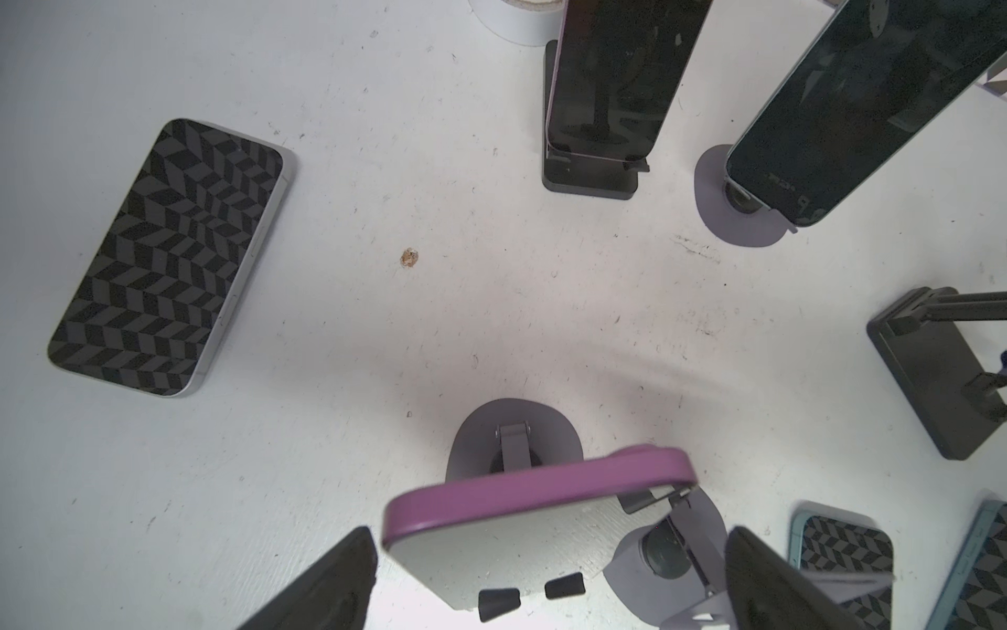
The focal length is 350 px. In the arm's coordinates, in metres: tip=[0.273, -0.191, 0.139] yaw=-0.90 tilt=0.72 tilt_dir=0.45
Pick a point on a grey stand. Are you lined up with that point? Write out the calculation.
Grey stand: pixel (742, 226)
Where the gripper would land if lowered straight down: (500, 482)
Gap right in the image ~ 0.187 m
Gap up in the image ~ 0.176 m
Image right, in the arm's axes = (cos(yaw), sin(yaw)) = (cos(-0.90), sin(-0.90)) = (0.622, -0.783)
Image up, in the arm's axes = (-sin(yaw), cos(yaw)) = (0.783, 0.622)
Move = gap right * image right + gap up * image up = 0.187 * (0.622, -0.783) + 0.176 * (0.783, 0.622) = (0.254, -0.037) m
New position = tip + move = (0.273, -0.191) + (0.254, -0.037) = (0.527, -0.228) m
Length of the move = sqrt(0.254**2 + (-0.037)**2) = 0.257 m
Lined up (within 0.02 m)? 0.257 >= 0.02, so no
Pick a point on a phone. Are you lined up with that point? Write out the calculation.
Phone: pixel (897, 55)
Where the gripper would land if lowered straight down: (500, 482)
Gap right in the image ~ 0.179 m
Gap up in the image ~ 0.197 m
Image right, in the arm's axes = (cos(yaw), sin(yaw)) = (cos(-0.90), sin(-0.90)) = (0.622, -0.783)
Image up, in the arm's axes = (-sin(yaw), cos(yaw)) = (0.783, 0.622)
Move = gap right * image right + gap up * image up = 0.179 * (0.622, -0.783) + 0.197 * (0.783, 0.622) = (0.266, -0.018) m
New position = tip + move = (0.273, -0.191) + (0.266, -0.018) = (0.539, -0.209) m
Length of the move = sqrt(0.266**2 + (-0.018)**2) = 0.267 m
Lined up (within 0.02 m)? 0.267 >= 0.02, so no
